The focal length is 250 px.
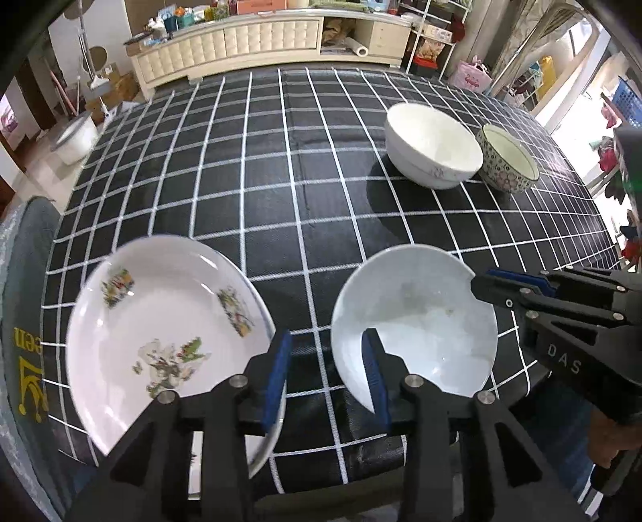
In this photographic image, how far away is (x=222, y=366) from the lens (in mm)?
142

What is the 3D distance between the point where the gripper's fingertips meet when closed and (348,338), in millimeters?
26

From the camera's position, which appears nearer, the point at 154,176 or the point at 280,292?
the point at 280,292

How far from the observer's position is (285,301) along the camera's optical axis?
0.611 feet

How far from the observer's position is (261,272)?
0.19 metres

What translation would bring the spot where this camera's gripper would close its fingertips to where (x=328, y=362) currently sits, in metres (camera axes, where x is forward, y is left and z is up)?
(0.041, -0.003, -0.034)

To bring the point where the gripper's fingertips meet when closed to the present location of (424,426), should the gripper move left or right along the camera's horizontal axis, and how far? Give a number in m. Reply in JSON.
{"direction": "right", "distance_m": 0.029}

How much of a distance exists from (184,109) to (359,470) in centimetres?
48.9

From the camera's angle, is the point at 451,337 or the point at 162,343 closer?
the point at 162,343

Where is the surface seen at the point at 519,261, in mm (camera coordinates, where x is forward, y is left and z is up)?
(224, -229, 9)

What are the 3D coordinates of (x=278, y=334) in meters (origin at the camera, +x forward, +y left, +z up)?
(0.109, 0.021, -0.030)

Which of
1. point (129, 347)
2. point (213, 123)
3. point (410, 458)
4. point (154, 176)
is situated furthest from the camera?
point (213, 123)

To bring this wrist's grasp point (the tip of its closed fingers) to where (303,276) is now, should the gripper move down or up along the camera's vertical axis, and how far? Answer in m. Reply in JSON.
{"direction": "up", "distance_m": 0.029}

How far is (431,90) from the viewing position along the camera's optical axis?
0.36m

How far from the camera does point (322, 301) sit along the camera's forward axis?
7.44 inches

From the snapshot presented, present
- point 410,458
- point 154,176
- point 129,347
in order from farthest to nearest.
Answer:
point 154,176
point 129,347
point 410,458

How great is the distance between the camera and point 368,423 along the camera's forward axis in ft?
0.51

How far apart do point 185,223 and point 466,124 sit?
1.472 ft

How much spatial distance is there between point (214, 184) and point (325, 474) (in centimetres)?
27.8

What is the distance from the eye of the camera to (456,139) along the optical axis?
0.23 m

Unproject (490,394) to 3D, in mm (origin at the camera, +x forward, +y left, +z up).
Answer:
(64, -59, -44)

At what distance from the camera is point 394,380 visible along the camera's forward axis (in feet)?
0.26

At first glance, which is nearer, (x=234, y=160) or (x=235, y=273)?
(x=235, y=273)

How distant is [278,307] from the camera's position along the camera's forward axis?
184 millimetres

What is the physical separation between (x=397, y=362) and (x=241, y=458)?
0.218 feet

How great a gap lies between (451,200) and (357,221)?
4.71 inches
